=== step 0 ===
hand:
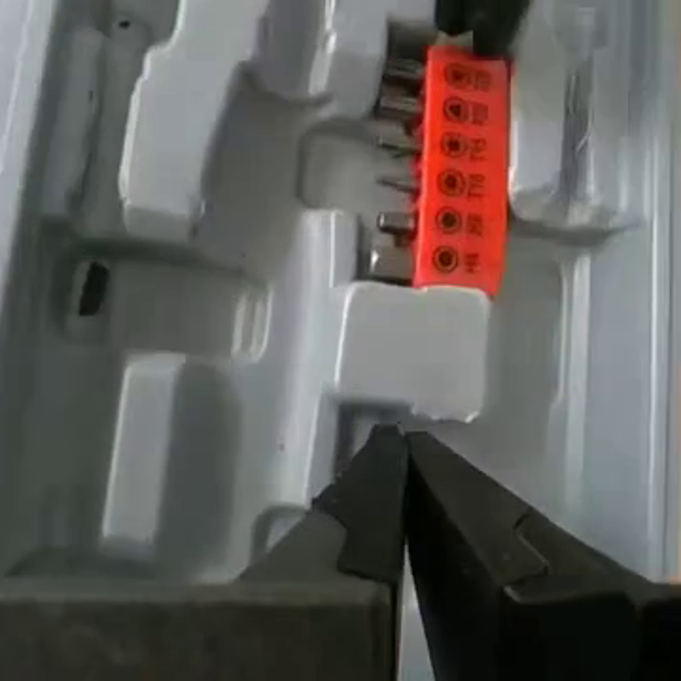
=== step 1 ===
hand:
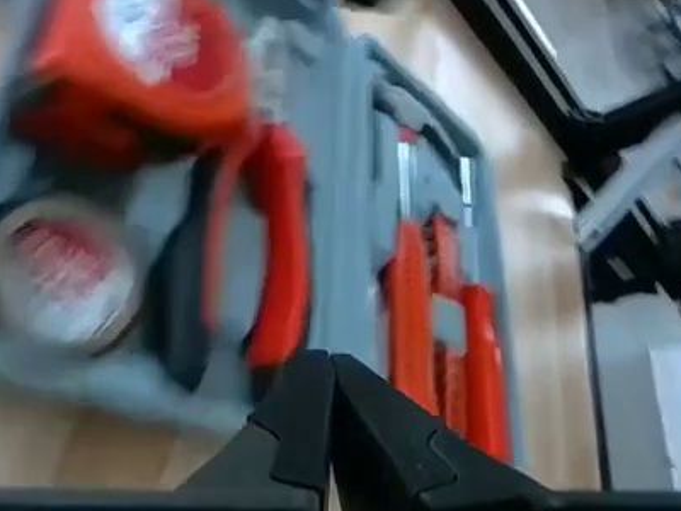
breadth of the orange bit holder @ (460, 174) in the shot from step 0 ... 17 mm.
